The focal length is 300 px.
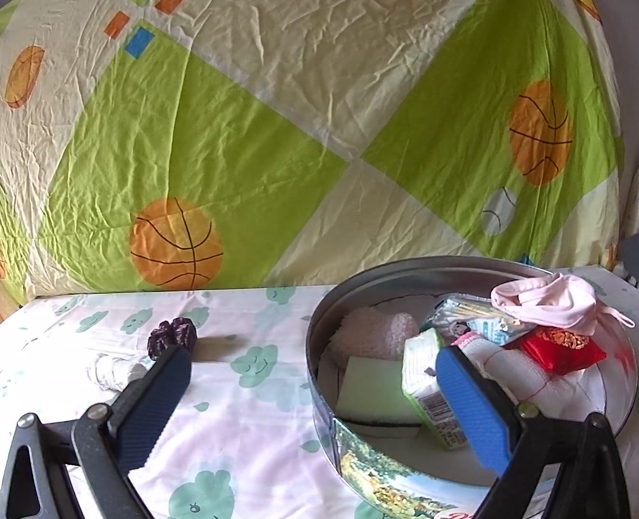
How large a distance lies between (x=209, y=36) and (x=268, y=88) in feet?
0.36

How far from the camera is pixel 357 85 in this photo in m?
0.30

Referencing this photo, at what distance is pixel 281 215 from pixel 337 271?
0.11 metres

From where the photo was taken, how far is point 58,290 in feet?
1.36

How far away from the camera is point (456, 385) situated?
9.1 cm

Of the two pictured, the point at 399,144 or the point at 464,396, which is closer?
the point at 464,396

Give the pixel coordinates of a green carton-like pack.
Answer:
(429, 393)

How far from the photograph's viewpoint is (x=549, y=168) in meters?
0.34

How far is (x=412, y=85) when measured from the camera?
294mm

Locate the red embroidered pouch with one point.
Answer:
(561, 348)

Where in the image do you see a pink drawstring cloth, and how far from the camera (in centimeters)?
(548,300), 17.2 centimeters

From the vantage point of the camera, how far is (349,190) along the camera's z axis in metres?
0.36

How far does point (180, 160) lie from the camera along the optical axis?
0.32m

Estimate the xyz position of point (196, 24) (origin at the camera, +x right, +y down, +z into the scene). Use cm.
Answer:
(-15.0, -29.4, 25.7)

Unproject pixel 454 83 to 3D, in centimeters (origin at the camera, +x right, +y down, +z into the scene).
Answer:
(17.4, -22.6, 30.2)

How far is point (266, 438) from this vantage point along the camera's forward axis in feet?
0.61

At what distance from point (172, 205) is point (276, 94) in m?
0.19

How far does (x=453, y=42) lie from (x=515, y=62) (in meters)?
0.12

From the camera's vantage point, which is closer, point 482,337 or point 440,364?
point 440,364

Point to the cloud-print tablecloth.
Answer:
(243,455)

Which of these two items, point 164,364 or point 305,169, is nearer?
point 164,364

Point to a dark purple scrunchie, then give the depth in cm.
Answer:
(170, 336), 27.4 cm

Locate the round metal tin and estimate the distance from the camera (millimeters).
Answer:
[417, 498], 97 millimeters
